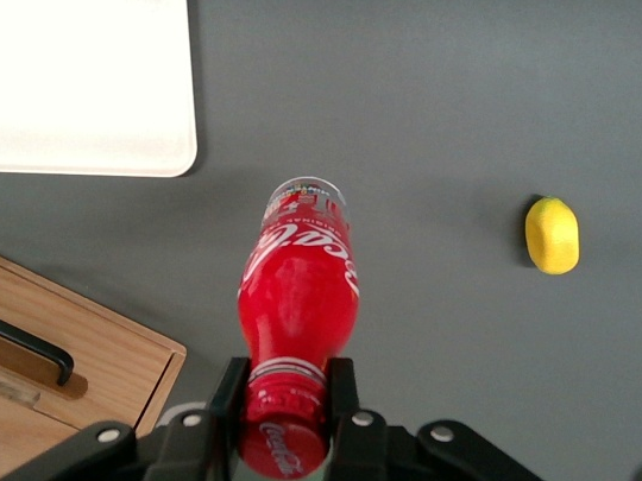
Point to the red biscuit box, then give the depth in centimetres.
Not visible.

Estimate depth: the spot at [583, 343]. Use centimetres. Leave out the unit.
57.9

Give a pixel on the coke bottle, and its distance along the optical axis in centimetres.
[297, 298], 16.4 cm

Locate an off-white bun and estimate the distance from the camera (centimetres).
Not found.

What's the camera depth reading for the spot at [61, 158] (centimetres)? Leave out the unit.
48.1

